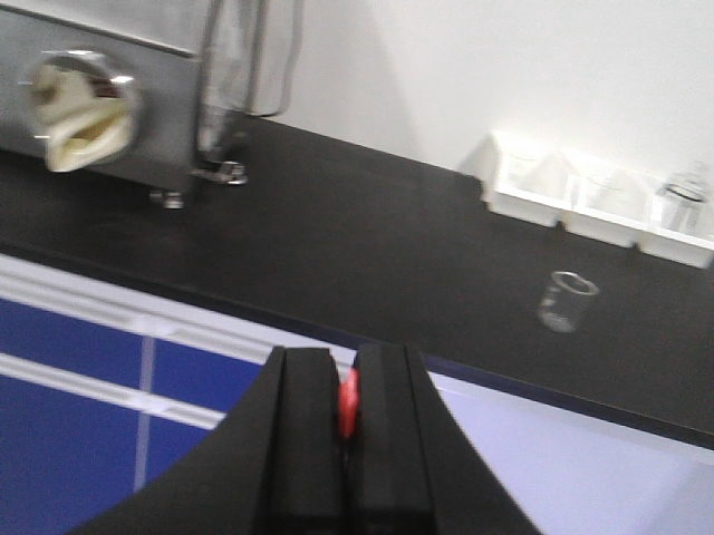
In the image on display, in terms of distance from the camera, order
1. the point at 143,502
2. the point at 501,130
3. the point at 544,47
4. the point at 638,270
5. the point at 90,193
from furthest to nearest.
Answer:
the point at 501,130 > the point at 544,47 > the point at 638,270 > the point at 90,193 > the point at 143,502

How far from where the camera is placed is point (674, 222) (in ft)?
3.74

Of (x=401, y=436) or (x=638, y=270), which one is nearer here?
(x=401, y=436)

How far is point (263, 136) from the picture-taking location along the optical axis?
1215 mm

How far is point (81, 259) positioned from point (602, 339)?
2.347ft

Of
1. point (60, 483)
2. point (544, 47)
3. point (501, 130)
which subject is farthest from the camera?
point (501, 130)

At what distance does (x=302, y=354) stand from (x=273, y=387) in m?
0.01

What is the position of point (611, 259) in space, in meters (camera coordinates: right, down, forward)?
(0.514, 0.031, 1.067)

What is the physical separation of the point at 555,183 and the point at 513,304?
1.511 ft

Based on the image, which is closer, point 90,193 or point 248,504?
point 248,504

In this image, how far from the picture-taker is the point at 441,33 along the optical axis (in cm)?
119.5

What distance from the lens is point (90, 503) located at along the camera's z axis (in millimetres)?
918

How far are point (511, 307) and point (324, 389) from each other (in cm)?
76.2

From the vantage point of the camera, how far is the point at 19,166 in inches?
33.01

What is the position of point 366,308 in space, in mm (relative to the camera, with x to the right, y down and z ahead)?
(29, 86, 729)

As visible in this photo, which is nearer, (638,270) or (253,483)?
(253,483)

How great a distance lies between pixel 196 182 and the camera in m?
0.85

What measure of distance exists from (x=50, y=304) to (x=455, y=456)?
2.524 ft

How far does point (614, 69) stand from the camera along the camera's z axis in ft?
3.90

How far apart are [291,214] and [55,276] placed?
0.36m

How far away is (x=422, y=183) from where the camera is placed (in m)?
1.19

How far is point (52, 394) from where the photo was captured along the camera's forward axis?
0.81 metres

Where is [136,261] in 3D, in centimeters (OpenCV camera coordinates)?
(-26.5, 2.3, 70.4)
